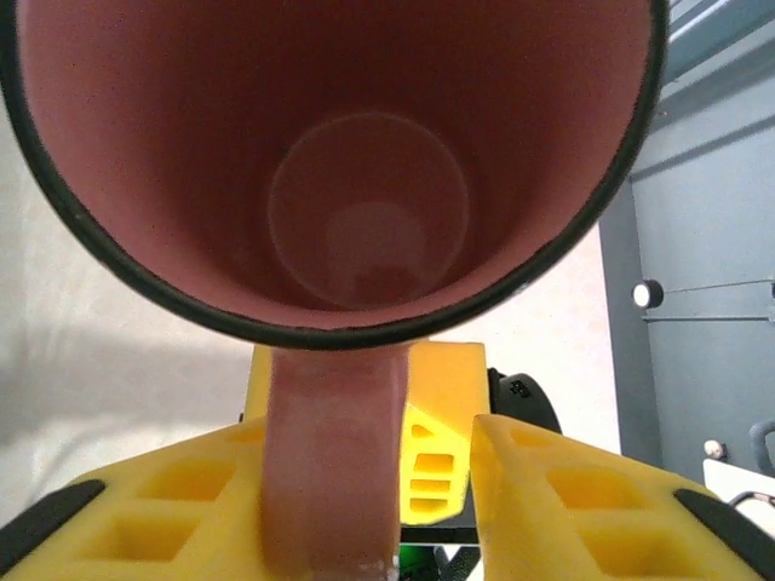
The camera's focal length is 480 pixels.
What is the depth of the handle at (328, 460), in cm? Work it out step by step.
Real size ~ 1.8 cm
Endpoints: (263, 457), (397, 465)
Size in pixels = sqrt((397 - 263)**2 + (465 - 457)**2) = 134 px
Distance from the camera = focal length * real size / size in pixels = 480 * 1.8 / 134 = 6.4 cm
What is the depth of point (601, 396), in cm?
83.3
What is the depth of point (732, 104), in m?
2.625
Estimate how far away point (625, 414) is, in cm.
305.7
